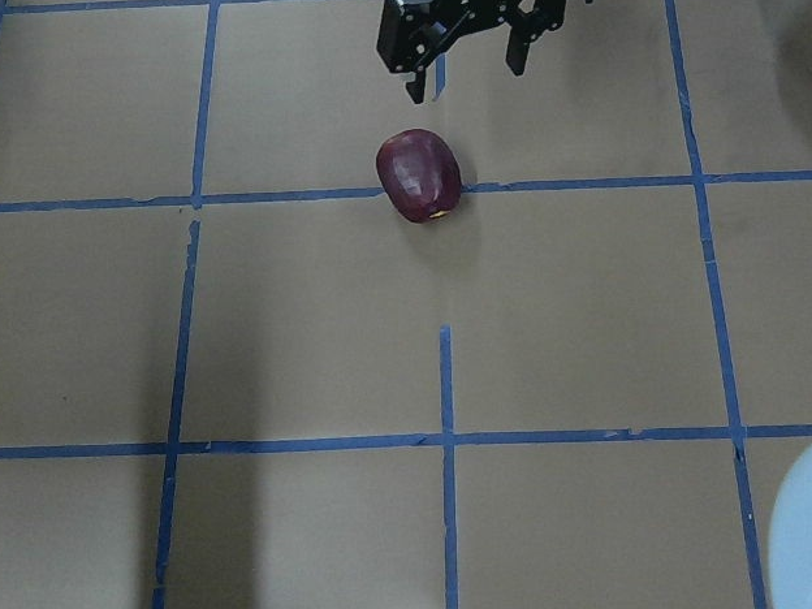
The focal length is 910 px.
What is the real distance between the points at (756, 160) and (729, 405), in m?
0.240
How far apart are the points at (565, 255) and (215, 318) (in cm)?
33.0
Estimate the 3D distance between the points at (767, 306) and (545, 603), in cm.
32.6
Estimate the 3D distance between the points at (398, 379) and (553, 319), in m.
0.151
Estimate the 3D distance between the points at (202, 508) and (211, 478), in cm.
2.5
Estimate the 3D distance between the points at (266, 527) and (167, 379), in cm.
16.2
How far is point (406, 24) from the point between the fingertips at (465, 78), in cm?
10.9
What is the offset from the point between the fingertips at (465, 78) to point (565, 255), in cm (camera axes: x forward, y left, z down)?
9.4, -9.8, 15.2
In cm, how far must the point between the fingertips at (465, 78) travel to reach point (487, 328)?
23.1
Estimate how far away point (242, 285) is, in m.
0.860
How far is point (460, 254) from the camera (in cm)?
85.6
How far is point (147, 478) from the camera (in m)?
0.787
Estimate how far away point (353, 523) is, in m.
0.763
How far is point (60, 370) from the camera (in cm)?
83.0
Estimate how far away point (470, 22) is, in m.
0.675
